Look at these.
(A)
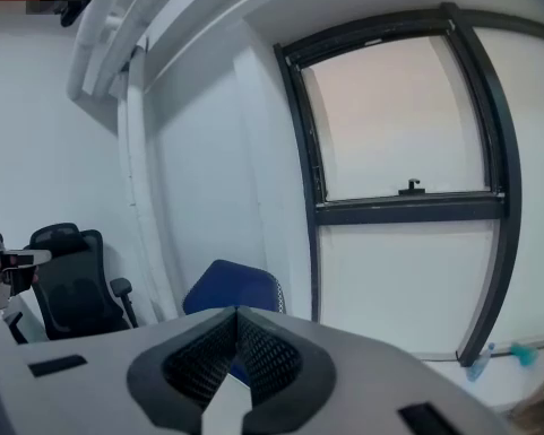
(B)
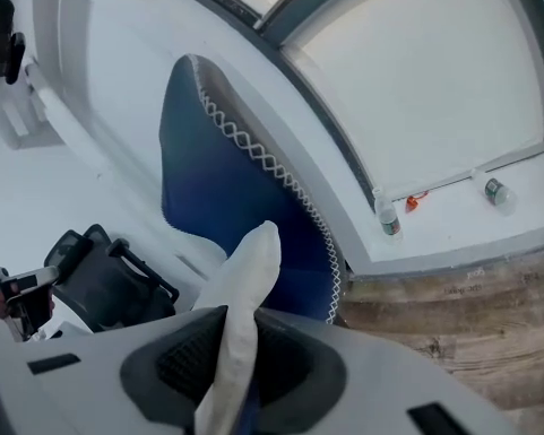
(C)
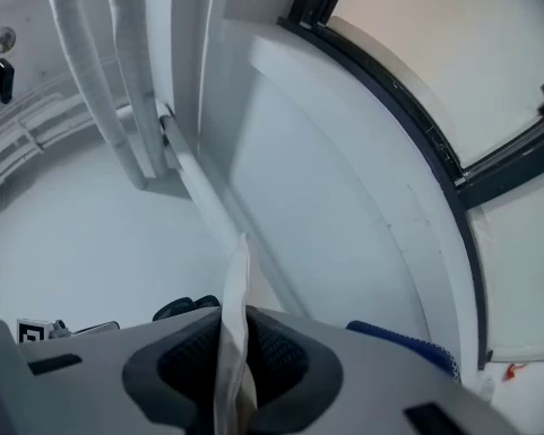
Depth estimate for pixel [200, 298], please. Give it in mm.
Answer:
1008 millimeters.
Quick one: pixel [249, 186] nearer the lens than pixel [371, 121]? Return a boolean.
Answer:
False
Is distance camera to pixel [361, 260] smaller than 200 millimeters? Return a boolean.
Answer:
False
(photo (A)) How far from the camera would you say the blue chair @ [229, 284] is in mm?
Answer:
477 millimeters.
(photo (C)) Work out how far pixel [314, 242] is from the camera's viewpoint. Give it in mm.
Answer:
633 millimeters.
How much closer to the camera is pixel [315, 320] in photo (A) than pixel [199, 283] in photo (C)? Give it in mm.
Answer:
183 millimeters.
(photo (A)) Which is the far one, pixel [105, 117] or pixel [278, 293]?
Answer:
Pixel [105, 117].
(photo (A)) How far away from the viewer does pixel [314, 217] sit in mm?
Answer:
784 millimeters.
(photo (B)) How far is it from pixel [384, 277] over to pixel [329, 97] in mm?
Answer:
683 millimeters.
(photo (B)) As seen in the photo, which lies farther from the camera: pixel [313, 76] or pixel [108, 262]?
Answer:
Pixel [108, 262].
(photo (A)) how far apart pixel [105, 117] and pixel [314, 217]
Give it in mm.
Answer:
1529 millimeters.
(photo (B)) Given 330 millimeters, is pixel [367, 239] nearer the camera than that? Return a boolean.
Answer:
False
